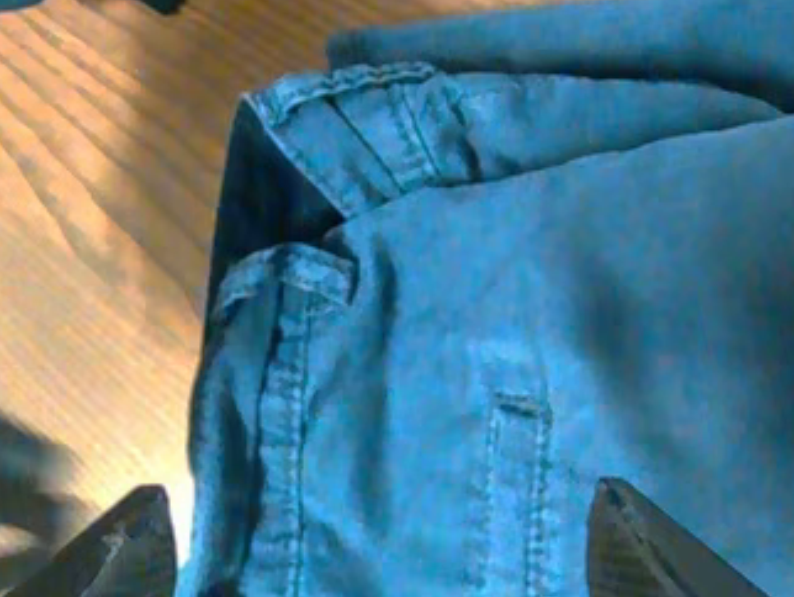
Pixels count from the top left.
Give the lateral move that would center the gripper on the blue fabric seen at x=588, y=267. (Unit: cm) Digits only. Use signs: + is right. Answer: 5.3
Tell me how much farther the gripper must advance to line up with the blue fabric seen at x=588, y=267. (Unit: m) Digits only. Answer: 0.112
